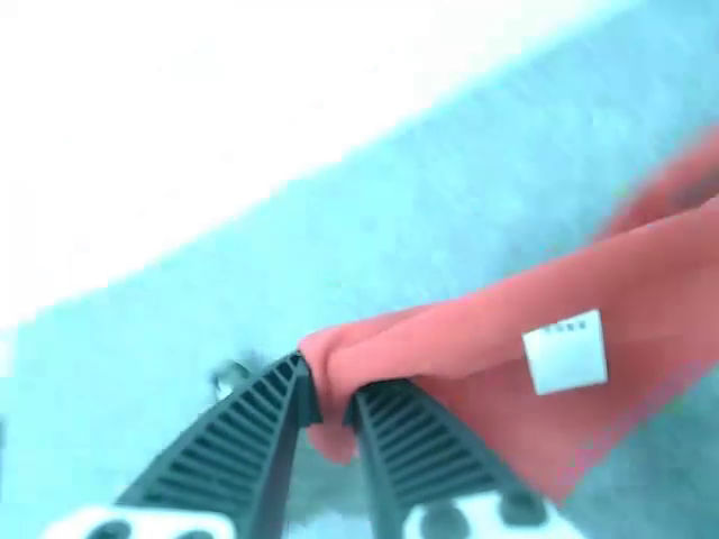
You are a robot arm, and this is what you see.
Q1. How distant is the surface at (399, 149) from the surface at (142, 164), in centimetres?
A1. 26.4 centimetres

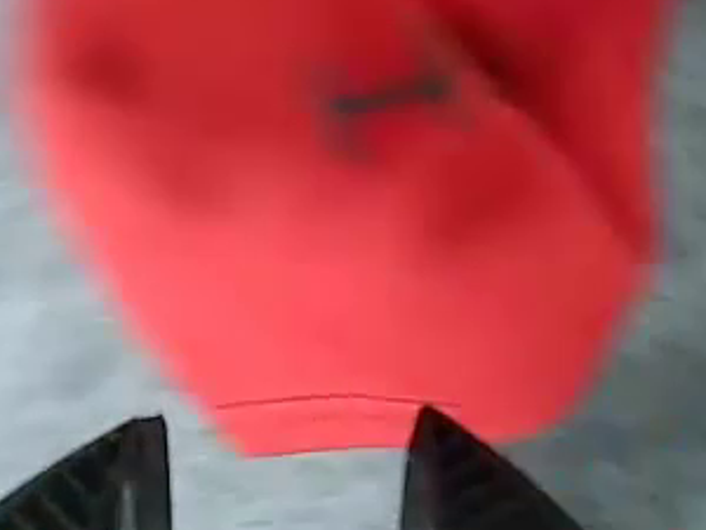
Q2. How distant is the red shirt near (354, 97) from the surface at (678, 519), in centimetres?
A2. 11.2 centimetres

